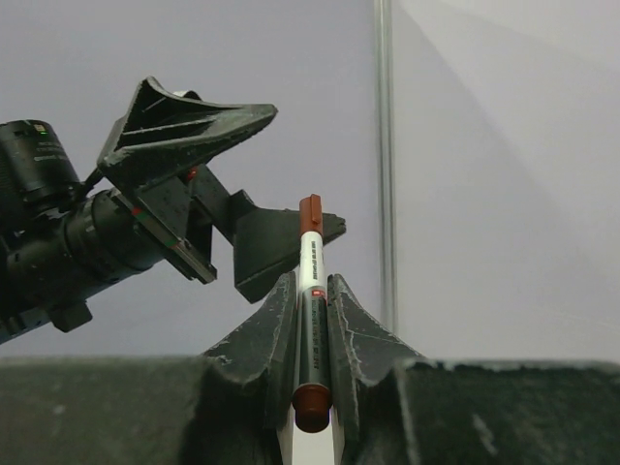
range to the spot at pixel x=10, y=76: 58 centimetres
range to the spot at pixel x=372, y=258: 99 centimetres
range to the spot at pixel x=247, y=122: 20 centimetres
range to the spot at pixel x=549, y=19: 66 centimetres
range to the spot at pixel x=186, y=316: 75 centimetres
